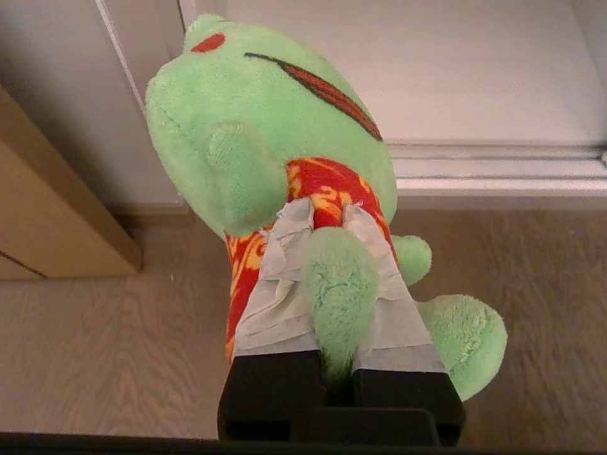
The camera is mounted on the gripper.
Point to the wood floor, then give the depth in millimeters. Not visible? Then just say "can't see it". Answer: (36, 354), 623mm
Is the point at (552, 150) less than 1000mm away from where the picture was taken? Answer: yes
